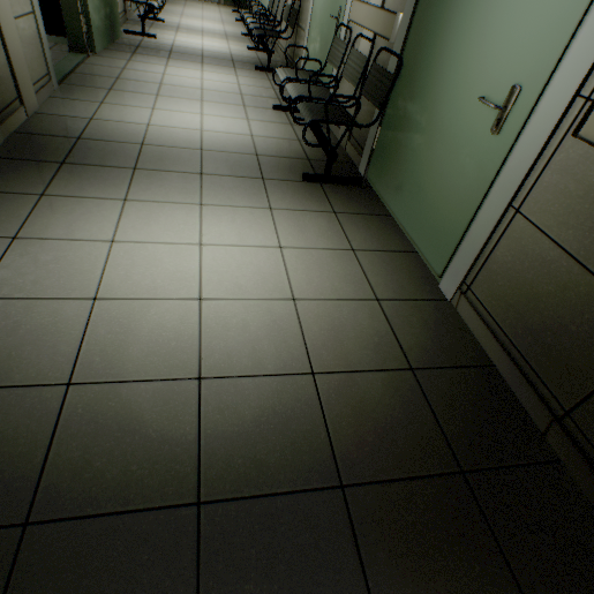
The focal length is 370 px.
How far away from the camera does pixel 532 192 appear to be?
1746mm

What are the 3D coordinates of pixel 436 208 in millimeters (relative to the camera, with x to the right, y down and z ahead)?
(894, -566, 2413)

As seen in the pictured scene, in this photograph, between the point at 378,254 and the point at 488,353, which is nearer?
the point at 488,353

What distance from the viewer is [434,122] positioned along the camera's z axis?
2454 millimetres

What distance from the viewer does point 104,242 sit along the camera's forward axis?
6.98 feet

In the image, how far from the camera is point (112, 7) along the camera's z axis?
566cm

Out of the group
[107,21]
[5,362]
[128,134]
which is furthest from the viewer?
[107,21]

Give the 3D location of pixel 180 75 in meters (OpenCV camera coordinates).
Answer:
(-1.60, -3.02, 5.13)

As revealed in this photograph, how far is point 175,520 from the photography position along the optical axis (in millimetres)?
1139

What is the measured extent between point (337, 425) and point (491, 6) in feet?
7.39

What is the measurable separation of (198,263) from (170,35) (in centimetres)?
720

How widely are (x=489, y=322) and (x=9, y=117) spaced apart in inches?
150

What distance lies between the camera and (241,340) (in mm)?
1747

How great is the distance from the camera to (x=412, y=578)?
113 centimetres

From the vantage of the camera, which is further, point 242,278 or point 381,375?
point 242,278

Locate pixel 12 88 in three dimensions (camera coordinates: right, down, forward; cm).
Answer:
(-233, -170, 303)

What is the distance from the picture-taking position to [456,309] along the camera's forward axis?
2.21 metres

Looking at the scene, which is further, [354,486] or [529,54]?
[529,54]

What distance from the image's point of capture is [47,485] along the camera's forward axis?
3.78 ft

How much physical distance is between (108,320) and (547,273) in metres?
2.00

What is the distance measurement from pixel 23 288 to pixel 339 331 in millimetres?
1561

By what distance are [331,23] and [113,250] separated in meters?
3.99

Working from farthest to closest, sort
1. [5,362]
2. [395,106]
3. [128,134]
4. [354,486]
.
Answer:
[128,134] → [395,106] → [5,362] → [354,486]
